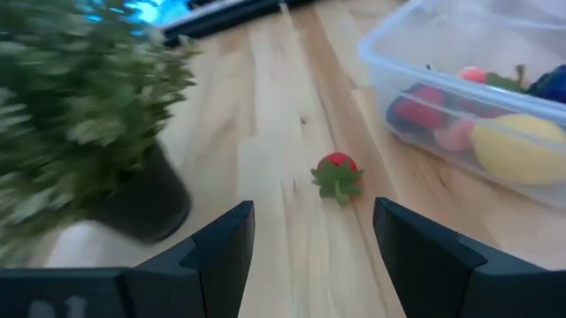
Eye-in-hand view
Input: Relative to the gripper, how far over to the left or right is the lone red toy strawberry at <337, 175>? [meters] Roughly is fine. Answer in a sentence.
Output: The side offset from the fingertips to the lone red toy strawberry at <337, 175> works out to 0.03 m right.
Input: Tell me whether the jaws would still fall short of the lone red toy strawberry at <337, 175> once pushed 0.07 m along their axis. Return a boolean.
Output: True
